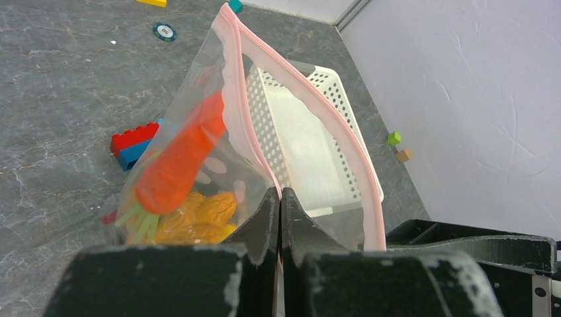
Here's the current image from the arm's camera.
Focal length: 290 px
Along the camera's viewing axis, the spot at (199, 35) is 55.4 centimetres out.
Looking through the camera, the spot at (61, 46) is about 40.1 centimetres away.
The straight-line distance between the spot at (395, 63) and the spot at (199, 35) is 53.7 centimetres.
